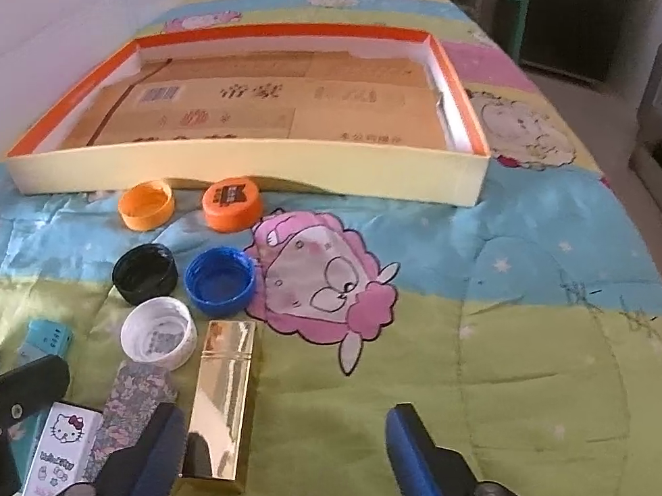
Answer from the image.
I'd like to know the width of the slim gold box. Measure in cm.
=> 2.0
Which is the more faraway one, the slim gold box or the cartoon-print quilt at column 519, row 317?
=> cartoon-print quilt
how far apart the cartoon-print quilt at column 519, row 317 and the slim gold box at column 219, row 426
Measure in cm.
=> 13.5
